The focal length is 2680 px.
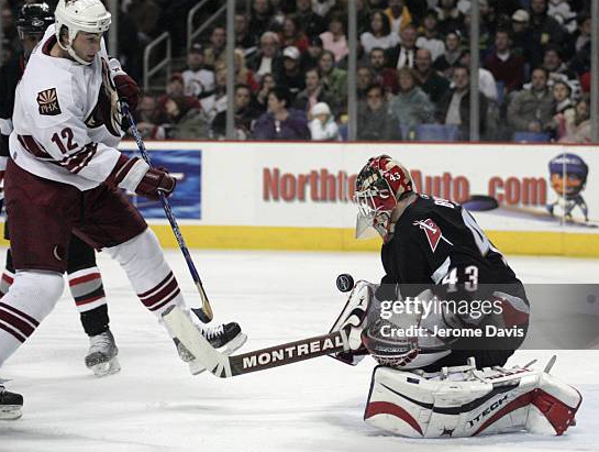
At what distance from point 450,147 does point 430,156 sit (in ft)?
0.48

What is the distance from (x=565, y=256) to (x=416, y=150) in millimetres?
1322

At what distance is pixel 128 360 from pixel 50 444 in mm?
2729

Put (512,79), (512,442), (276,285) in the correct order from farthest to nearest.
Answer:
(512,79), (276,285), (512,442)

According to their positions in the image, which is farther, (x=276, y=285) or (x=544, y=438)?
(x=276, y=285)

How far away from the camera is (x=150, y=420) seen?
26.7 feet

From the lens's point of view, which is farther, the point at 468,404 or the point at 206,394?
the point at 206,394

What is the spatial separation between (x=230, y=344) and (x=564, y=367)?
1372 millimetres

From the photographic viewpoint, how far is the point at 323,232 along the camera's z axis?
58.2 ft

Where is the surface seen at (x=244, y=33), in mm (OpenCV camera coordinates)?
(-377, -1318, 18348)

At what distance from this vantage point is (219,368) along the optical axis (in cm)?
823

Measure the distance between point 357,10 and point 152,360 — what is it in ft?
26.3

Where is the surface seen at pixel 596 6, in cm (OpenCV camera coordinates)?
(189, -140, 1708)

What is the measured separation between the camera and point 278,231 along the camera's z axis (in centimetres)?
1786

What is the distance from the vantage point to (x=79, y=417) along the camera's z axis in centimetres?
823

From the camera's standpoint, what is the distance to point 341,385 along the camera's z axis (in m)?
9.15

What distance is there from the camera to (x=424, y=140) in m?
17.5

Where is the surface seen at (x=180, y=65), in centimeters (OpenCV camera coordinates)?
(-85, -114, 1907)

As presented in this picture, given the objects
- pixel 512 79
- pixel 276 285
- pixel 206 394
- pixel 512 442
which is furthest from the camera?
pixel 512 79

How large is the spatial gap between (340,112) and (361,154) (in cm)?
36

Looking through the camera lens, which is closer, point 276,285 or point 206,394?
point 206,394

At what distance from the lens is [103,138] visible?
29.1 feet

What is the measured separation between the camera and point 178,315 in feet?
27.5
